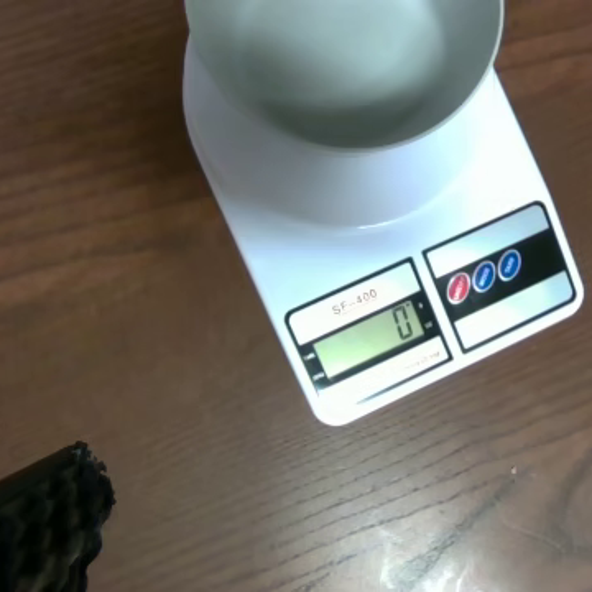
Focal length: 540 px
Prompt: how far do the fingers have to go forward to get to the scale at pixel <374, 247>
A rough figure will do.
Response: Around 7 in

